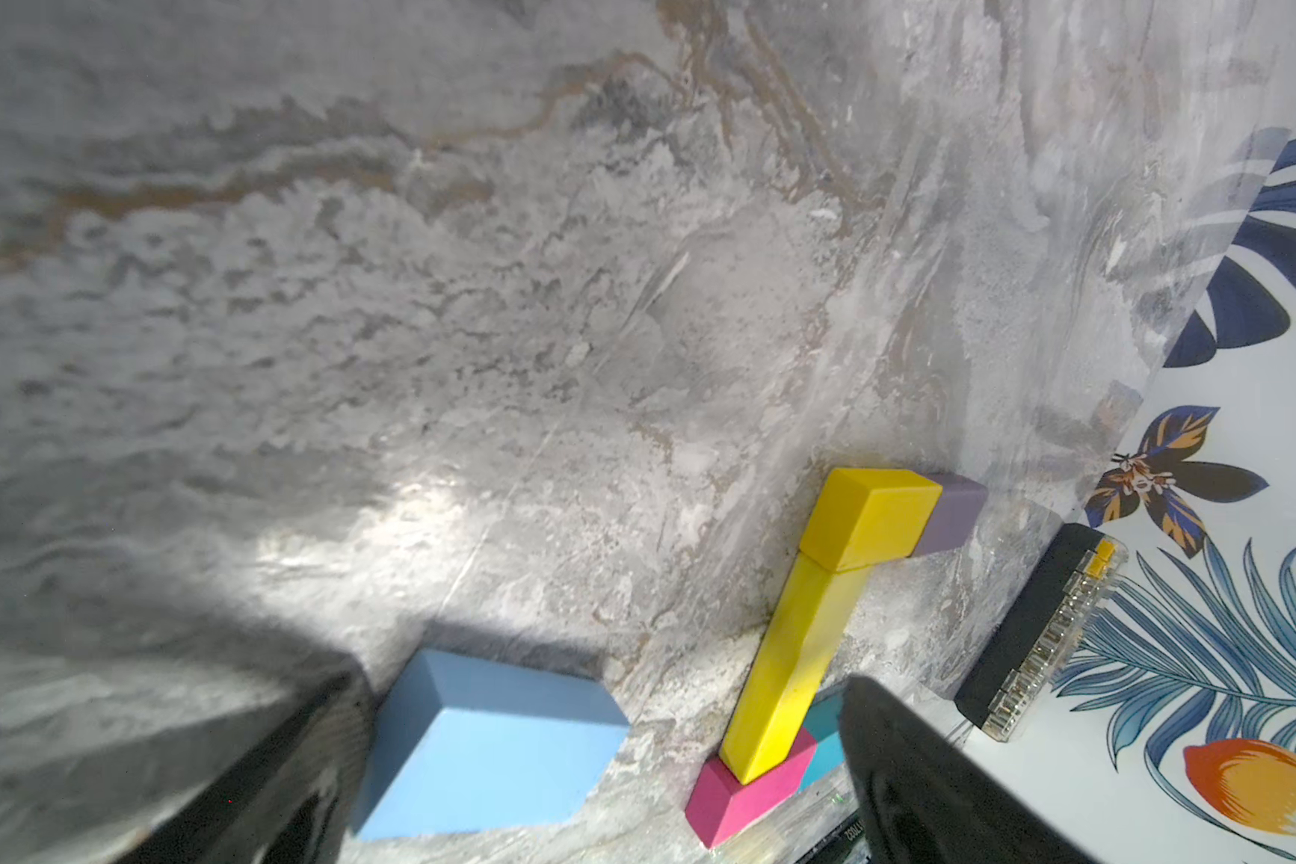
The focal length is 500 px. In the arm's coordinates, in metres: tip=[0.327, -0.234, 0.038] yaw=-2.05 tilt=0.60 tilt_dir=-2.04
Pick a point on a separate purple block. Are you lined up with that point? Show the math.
Separate purple block: at (960, 502)
Going straight down, the gripper lands at: (537, 614)
Offset right in the image ≈ 0.188 m
Offset up in the image ≈ -0.035 m, ignoring height (the point only appears above the landing spot because of the viewpoint)
Image right, in the arm's axes = (cos(yaw), sin(yaw)) = (cos(-2.05), sin(-2.05)) = (-0.461, -0.887)
Image up, in the arm's axes = (-sin(yaw), cos(yaw)) = (0.887, -0.461)
Move = offset right × image right + offset up × image up = 0.188 × (-0.461, -0.887) + (-0.035) × (0.887, -0.461) = (-0.118, -0.151) m
Goal = tip + move = (0.327, -0.234) + (-0.118, -0.151) = (0.209, -0.385) m
Distance to move = √((-0.118)² + (-0.151)²) = 0.192 m
Lined up (within 0.02 m)? 0.192 ≥ 0.02, so no
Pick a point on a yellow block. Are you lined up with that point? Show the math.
Yellow block: at (801, 640)
Going straight down, the gripper lands at: (537, 614)
Offset right in the image ≈ 0.092 m
Offset up in the image ≈ -0.053 m
Image right, in the arm's axes = (cos(yaw), sin(yaw)) = (cos(-2.05), sin(-2.05)) = (-0.461, -0.887)
Image up, in the arm's axes = (-sin(yaw), cos(yaw)) = (0.887, -0.461)
Move = offset right × image right + offset up × image up = 0.092 × (-0.461, -0.887) + (-0.053) × (0.887, -0.461) = (-0.089, -0.057) m
Goal = tip + move = (0.327, -0.234) + (-0.089, -0.057) = (0.238, -0.291) m
Distance to move = √((-0.089)² + (-0.057)²) = 0.106 m
Lined up (within 0.02 m)? 0.106 ≥ 0.02, so no
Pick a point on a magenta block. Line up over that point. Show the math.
Magenta block: at (726, 808)
Going straight down, the gripper lands at: (537, 614)
Offset right in the image ≈ 0.065 m
Offset up in the image ≈ -0.118 m
Image right, in the arm's axes = (cos(yaw), sin(yaw)) = (cos(-2.05), sin(-2.05)) = (-0.461, -0.887)
Image up, in the arm's axes = (-sin(yaw), cos(yaw)) = (0.887, -0.461)
Move = offset right × image right + offset up × image up = 0.065 × (-0.461, -0.887) + (-0.118) × (0.887, -0.461) = (-0.135, -0.003) m
Goal = tip + move = (0.327, -0.234) + (-0.135, -0.003) = (0.192, -0.237) m
Distance to move = √((-0.135)² + (-0.003)²) = 0.135 m
Lined up to begin with (within 0.02 m)? 0.135 ≥ 0.02, so no
